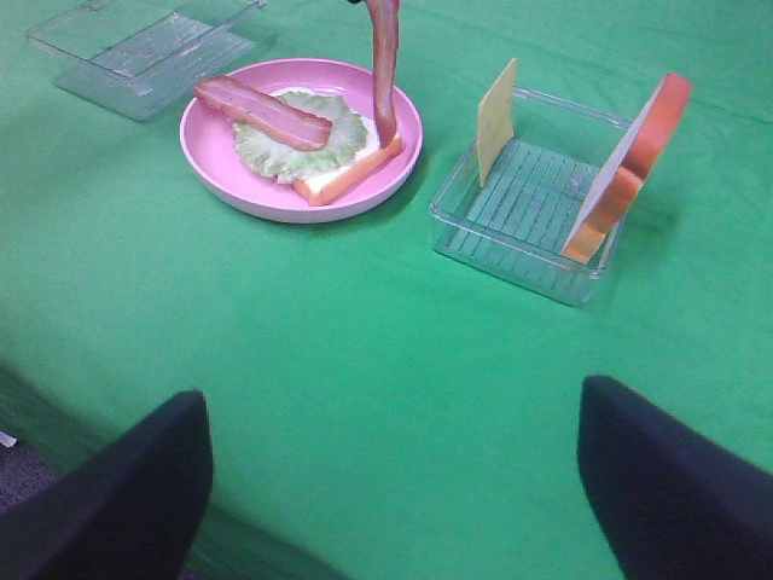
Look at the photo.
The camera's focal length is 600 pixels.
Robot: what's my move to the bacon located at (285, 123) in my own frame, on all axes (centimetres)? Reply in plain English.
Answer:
The gripper-frame move from the fingertips to the bacon located at (285, 123) is 7.7 cm to the left, 0.3 cm up and 42.3 cm forward.
